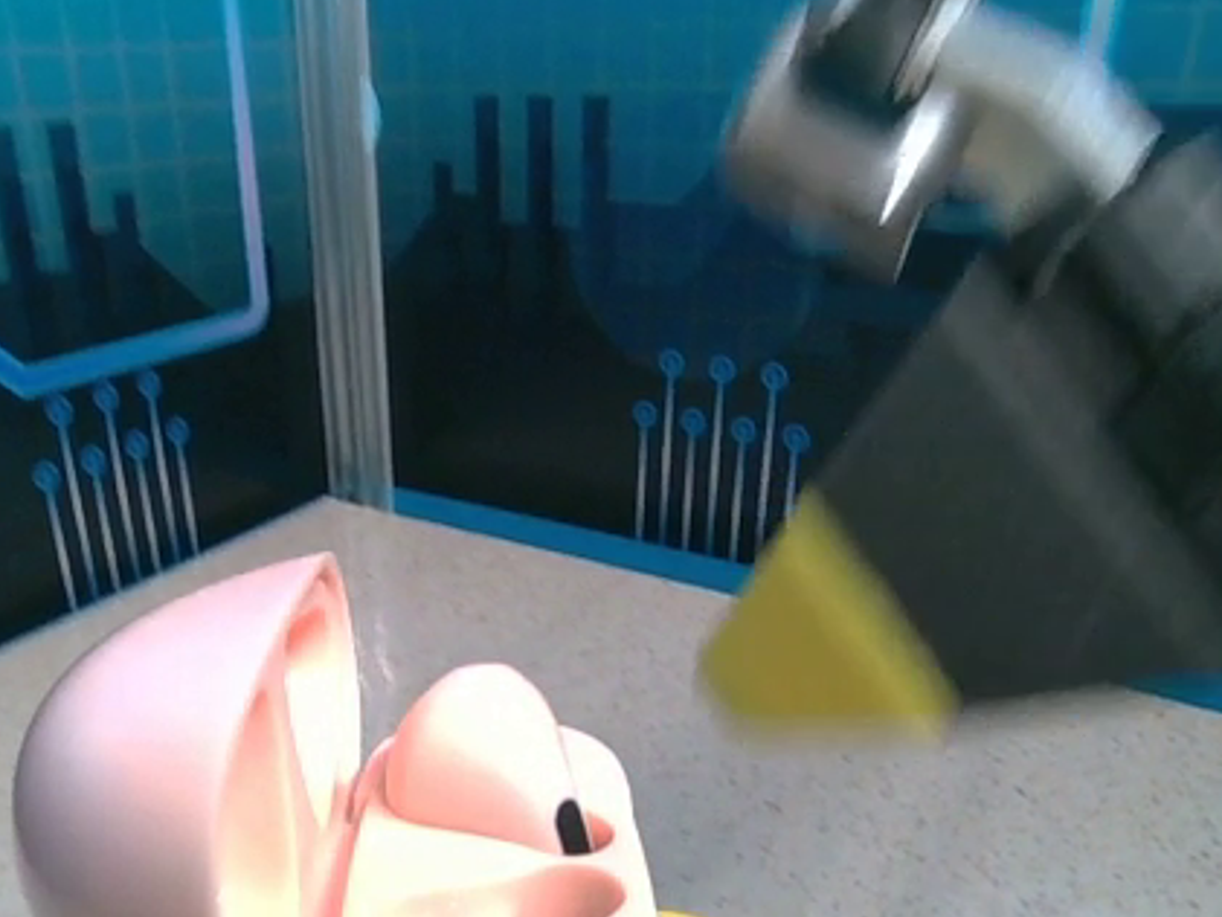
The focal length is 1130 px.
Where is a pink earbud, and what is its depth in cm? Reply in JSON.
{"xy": [480, 755], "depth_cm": 7.7}
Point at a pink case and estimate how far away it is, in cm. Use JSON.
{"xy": [222, 872], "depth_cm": 5.6}
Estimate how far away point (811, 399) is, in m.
0.727
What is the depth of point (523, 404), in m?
0.856
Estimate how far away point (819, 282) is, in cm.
69.8
